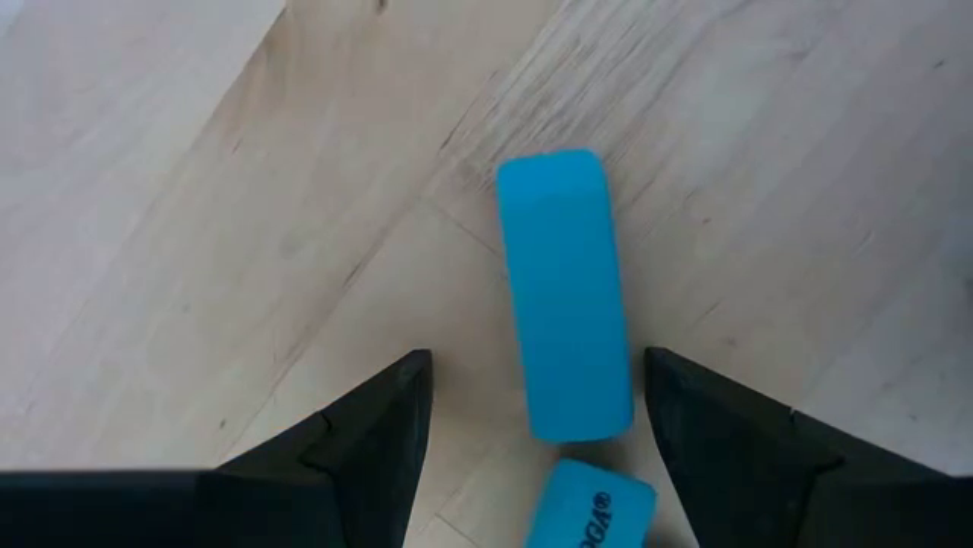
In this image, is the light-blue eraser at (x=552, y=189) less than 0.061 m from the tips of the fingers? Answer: Yes.
